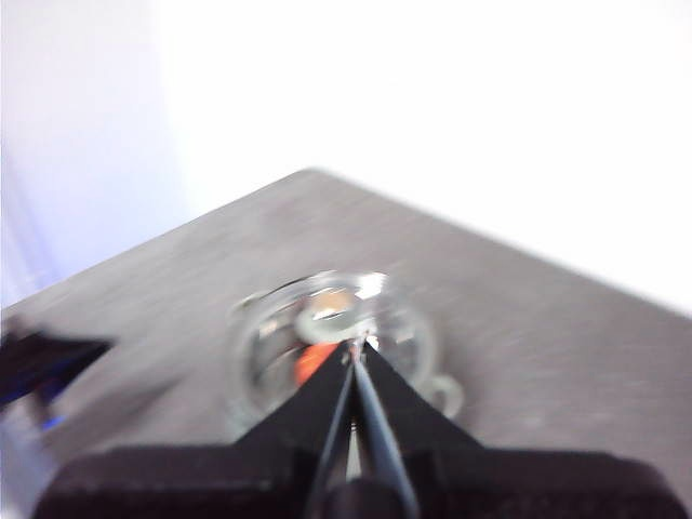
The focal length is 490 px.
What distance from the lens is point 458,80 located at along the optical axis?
847mm

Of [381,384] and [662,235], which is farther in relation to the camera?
[662,235]

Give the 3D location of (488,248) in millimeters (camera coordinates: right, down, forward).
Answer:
(246, -18, 897)

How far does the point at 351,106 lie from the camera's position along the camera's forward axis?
3.453 feet

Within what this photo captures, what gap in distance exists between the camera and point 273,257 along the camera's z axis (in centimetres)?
89.3

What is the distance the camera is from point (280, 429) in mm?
83

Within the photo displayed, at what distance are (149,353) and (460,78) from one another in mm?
673

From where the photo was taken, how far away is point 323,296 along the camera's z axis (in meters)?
0.529

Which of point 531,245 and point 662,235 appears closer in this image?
point 662,235

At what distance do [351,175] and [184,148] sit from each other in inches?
15.17

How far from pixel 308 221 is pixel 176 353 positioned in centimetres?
38.3

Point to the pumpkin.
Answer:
(314, 360)

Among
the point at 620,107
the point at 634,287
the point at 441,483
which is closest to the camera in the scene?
the point at 441,483

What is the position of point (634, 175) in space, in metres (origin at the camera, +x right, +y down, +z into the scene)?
(0.415, -0.122, 0.727)

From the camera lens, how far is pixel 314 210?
40.12 inches

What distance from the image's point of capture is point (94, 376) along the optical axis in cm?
69.3

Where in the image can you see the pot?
[335,346]

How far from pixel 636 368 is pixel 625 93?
0.380m

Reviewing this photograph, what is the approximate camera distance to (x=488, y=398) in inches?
25.29
